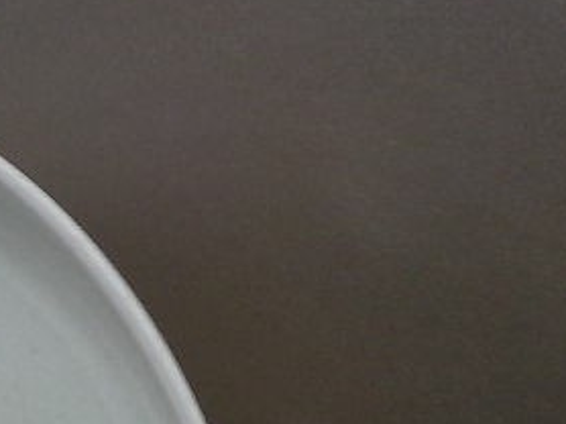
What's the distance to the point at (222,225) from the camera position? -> Approx. 20.9 centimeters
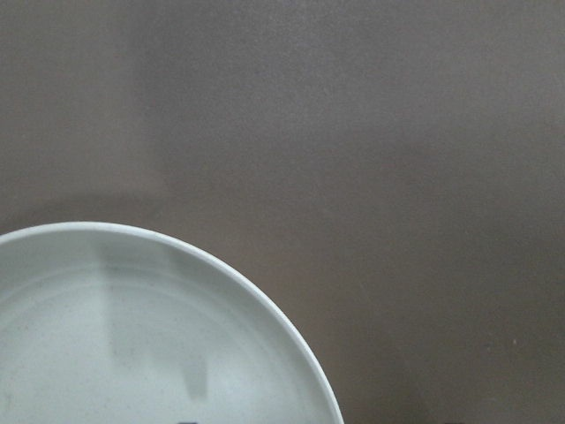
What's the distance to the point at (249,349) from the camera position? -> Approx. 17.2 centimeters
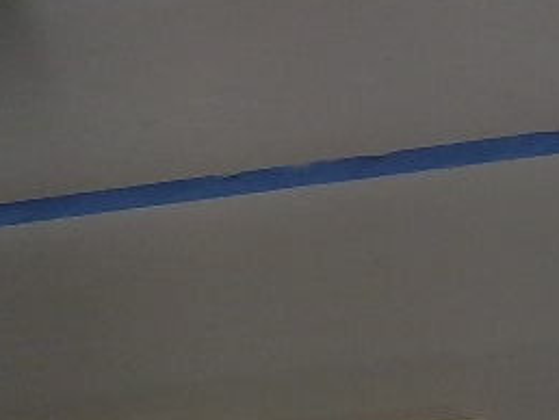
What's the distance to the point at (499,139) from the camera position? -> Approx. 40.4 centimeters
